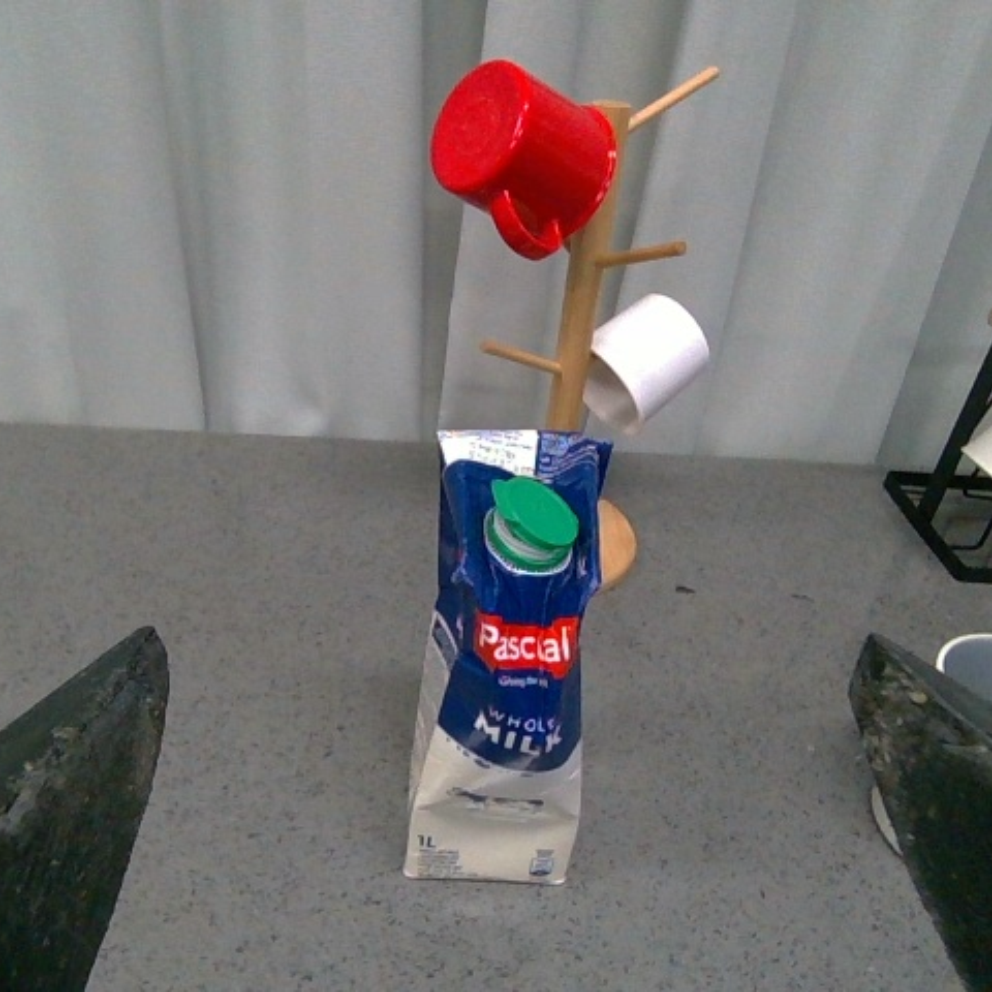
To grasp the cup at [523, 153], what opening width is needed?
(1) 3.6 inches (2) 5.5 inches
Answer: 1
